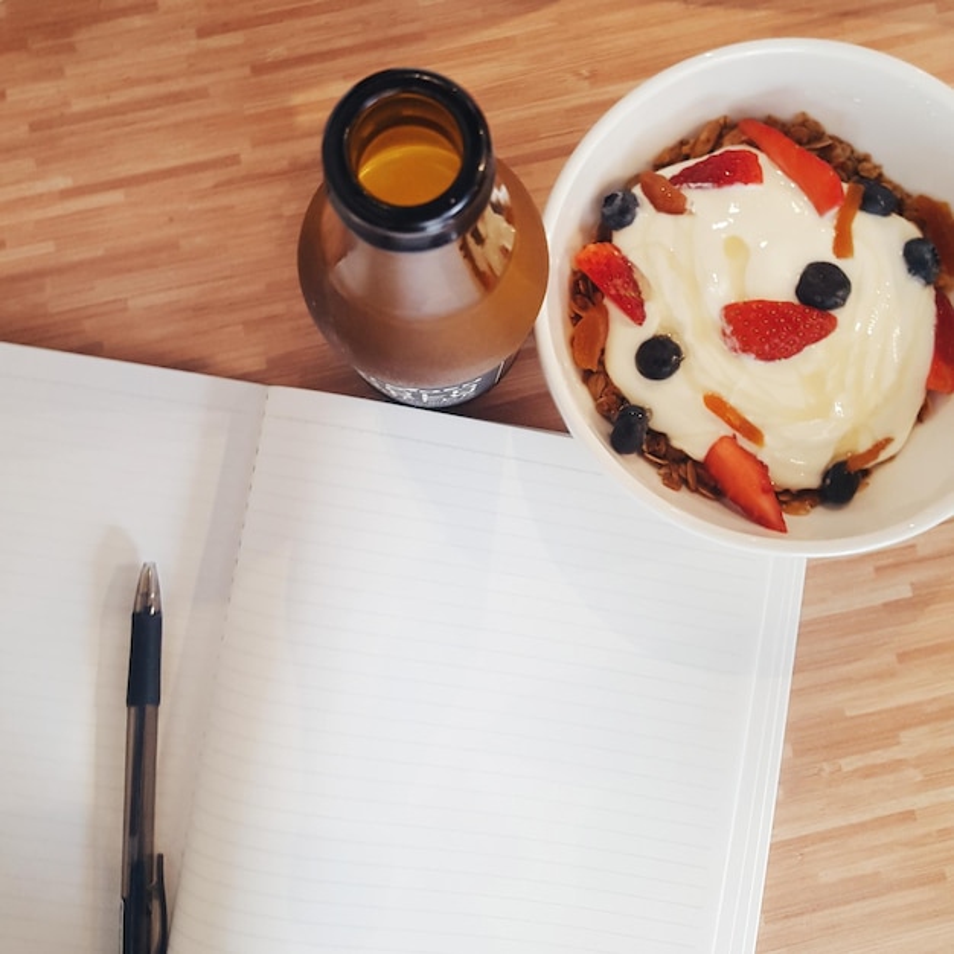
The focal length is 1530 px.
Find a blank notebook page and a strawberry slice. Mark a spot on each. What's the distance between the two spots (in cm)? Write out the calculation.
Blank notebook page: pixel (479, 704), depth ≈ 48.2 cm
Strawberry slice: pixel (773, 328), depth ≈ 46.0 cm
Offset across the image ≈ 14.6 cm
Depth offset = 48.2 − 46.0 = 2.2 cm
Distance = √(offset across the image² + depth offset²) = √(14.6² + 2.2²) = 14.8 cm
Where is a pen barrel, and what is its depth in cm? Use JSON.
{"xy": [139, 794], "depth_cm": 47.8}
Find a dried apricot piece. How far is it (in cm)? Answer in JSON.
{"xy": [846, 221], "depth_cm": 46.7}
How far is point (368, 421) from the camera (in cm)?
48.1
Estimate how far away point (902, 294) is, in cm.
46.7
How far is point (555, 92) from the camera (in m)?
0.500
